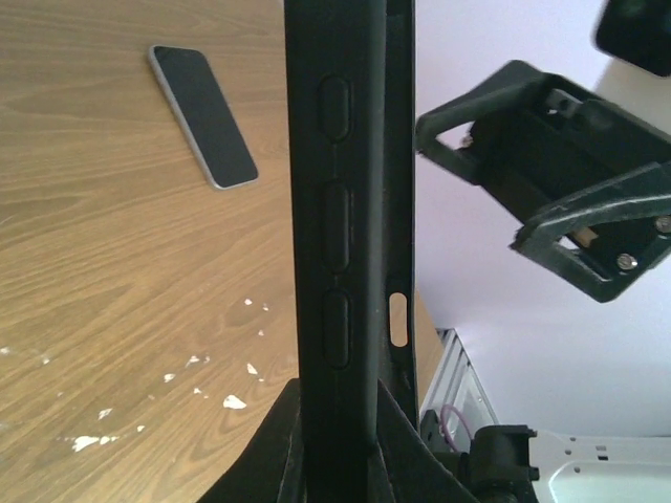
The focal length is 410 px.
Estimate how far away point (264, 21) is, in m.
0.574
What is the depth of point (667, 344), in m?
0.621
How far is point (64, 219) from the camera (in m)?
0.277
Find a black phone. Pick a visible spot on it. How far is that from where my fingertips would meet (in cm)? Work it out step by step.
Where the fingertips would meet: pixel (337, 403), depth ≈ 9.5 cm
Black phone: pixel (187, 81), depth ≈ 39.9 cm
Forward = object depth - fingertip depth = 39.9 - 9.5 = 30.4 cm
Right of the fingertips ≈ -14.4 cm
Down from the fingertips ≈ -20.5 cm
Straight-line distance = √(forward² + right² + down²) = √(30.4² + (-14.4)² + (-20.5)²) = 39.4 cm
